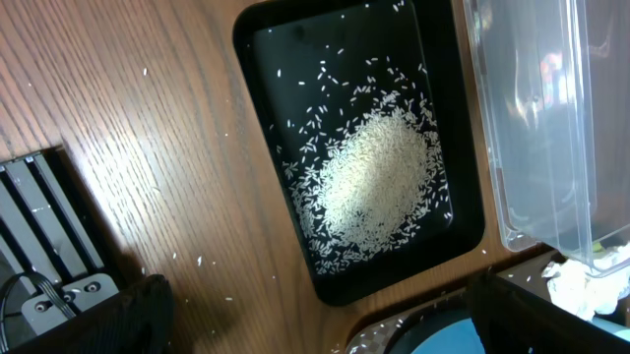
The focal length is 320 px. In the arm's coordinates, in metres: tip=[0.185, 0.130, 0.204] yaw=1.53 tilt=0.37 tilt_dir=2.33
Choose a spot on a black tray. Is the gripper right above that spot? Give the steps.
Black tray: pixel (375, 32)
Going straight down, the gripper lands at: (256, 170)
Error right in the picture ≈ 0.111 m
Error up in the picture ≈ 0.128 m
Picture right, in the arm's axes = (cos(yaw), sin(yaw)) = (cos(1.53), sin(1.53)) = (0.041, 0.999)
Picture up, in the arm's axes = (-sin(yaw), cos(yaw)) = (-0.999, 0.041)
Move = error right × picture right + error up × picture up = 0.111 × (0.041, 0.999) + 0.128 × (-0.999, 0.041) = (-0.123, 0.116) m
Goal = tip + move = (0.185, 0.130) + (-0.123, 0.116) = (0.062, 0.246) m
Distance to move = √((-0.123)² + 0.116²) = 0.169 m
Lined up (within 0.02 m)? 0.169 ≥ 0.02, so no
